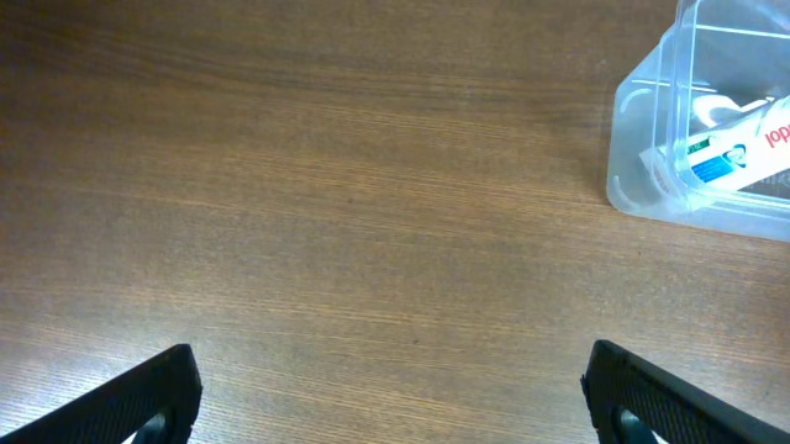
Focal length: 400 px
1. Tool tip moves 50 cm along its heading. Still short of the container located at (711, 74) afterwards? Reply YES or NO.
NO.
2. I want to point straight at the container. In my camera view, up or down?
Up.
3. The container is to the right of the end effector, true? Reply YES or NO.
YES.
